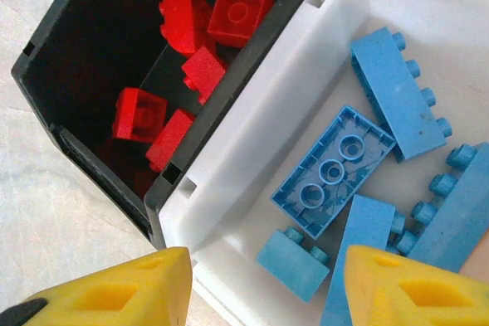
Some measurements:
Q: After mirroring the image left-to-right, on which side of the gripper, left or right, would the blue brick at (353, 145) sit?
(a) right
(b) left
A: (b)
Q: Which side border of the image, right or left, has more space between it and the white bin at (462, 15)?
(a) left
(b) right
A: (a)
